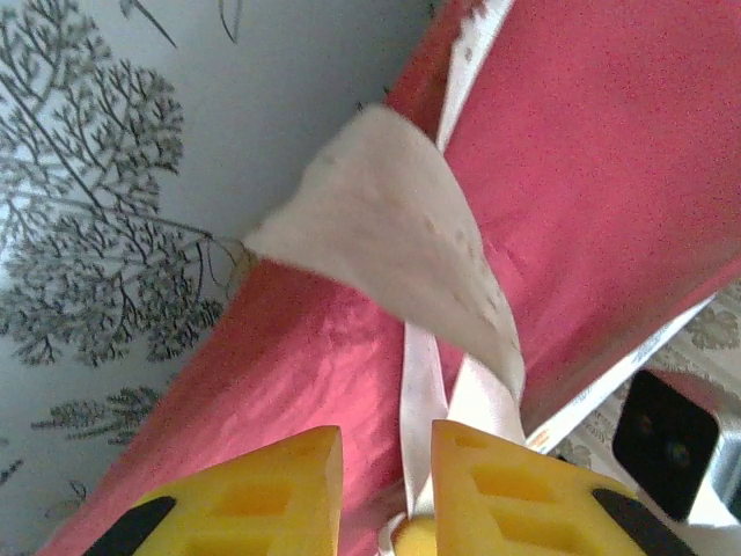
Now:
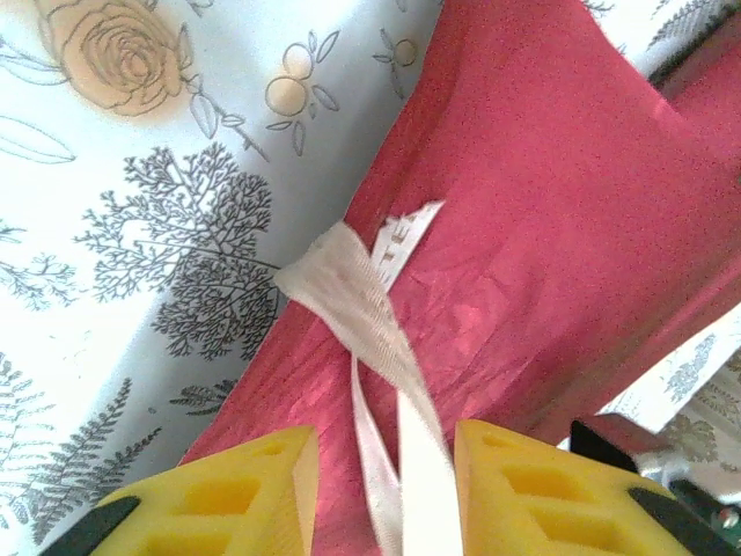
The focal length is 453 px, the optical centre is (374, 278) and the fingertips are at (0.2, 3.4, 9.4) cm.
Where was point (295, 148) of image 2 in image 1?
[225, 24]
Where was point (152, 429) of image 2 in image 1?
[6, 464]
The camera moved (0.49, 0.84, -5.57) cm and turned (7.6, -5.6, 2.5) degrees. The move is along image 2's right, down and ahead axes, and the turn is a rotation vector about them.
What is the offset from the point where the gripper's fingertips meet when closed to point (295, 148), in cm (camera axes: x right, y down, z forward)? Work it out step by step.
Match in image 1: (225, 24)
Lens distortion: small
Corrected for the turn = (225, 24) rotated by (-7.6, 5.6, -2.5) degrees = (271, 108)
Disparity in y = 108 - 148 = -40 px
Pixels from centre = 108 - 278 = -170 px
Depth = (focal length * move down - pixels from centre * move ahead) / disparity = (453 * 0.84 - (-170) * (-5.57)) / (-40) = (380.52 - 946.9) / (-40) = -566.38 / (-40) = 14.2 cm
Right of the camera = (x - centre x) * depth / focal length = (295 - 374) * 14.2 / 453 = -2.5 cm
Down from the camera = (y - centre y) * depth / focal length = (148 - 278) * 14.2 / 453 = -4.1 cm
From the fingertips = (right, down, depth) - fingertips = (-2.5, -4.1, 14.2) - (0.2, 3.4, 9.4) = (-2.7, -7.5, 4.8) cm
Is that point where the fingertips would close? no
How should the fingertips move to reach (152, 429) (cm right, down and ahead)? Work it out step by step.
Match in image 1: (6, 464)
Lens distortion: small
Corrected for the turn = (6, 464) rotated by (-7.6, 5.6, -2.5) degrees = (63, 537)
Disparity in y = 537 - 429 = 108 px
Pixels from centre = 537 - 278 = 259 px
Depth = (focal length * move down - pixels from centre * move ahead) / disparity = (453 * 0.84 - 259 * (-5.57)) / 108 = (380.52 - (-1442.63)) / 108 = 1823.15 / 108 = 16.9 cm
Right of the camera = (x - centre x) * depth / focal length = (152 - 374) * 16.9 / 453 = -8.3 cm
Down from the camera = (y - centre y) * depth / focal length = (429 - 278) * 16.9 / 453 = 5.6 cm
From the fingertips = (right, down, depth) - fingertips = (-8.3, 5.6, 16.9) - (0.2, 3.4, 9.4) = (-8.5, 2.2, 7.5) cm
Is that point where the fingertips would close? no
